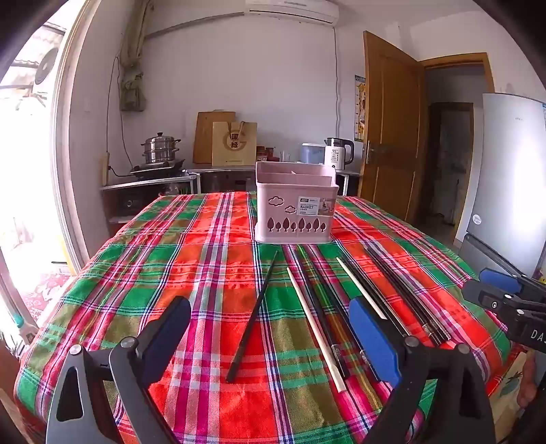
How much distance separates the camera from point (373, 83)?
107.4 centimetres

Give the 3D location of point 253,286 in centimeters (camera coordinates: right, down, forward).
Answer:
(-2.2, 6.1, 26.9)

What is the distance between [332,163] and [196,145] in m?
1.052

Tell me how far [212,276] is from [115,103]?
1.669 metres

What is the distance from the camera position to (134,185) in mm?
1111

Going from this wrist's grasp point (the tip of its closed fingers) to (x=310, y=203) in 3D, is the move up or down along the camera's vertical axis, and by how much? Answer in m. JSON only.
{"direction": "up", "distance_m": 0.097}

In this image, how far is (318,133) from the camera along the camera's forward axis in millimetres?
1623

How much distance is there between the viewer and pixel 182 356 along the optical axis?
161 mm

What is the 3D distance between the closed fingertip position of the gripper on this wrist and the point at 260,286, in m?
0.141

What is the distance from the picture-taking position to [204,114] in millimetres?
1403

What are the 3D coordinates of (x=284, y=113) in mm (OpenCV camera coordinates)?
(118, -1042, 1518)

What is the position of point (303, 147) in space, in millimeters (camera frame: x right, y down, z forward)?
(256, -710, 1504)

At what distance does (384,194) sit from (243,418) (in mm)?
1752

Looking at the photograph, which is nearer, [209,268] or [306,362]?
[306,362]

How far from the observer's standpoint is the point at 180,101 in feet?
4.379

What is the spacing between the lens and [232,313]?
0.732 feet

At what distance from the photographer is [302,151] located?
1.535 meters

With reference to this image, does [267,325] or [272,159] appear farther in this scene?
[272,159]

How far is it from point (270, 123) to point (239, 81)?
0.468 metres

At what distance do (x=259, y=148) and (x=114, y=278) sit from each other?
1.549 metres

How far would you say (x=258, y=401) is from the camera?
13.0 cm

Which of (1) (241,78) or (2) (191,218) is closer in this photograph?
(2) (191,218)

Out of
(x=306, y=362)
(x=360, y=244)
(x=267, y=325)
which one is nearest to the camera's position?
(x=306, y=362)

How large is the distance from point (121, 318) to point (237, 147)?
136.8 centimetres

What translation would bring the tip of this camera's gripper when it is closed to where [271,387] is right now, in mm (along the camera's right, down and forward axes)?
(1, 89, 12)

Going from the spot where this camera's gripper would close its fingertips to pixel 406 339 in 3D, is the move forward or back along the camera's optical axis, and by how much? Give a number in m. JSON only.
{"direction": "back", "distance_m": 0.069}

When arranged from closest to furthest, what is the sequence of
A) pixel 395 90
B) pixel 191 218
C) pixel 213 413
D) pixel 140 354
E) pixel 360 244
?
pixel 140 354
pixel 213 413
pixel 360 244
pixel 191 218
pixel 395 90
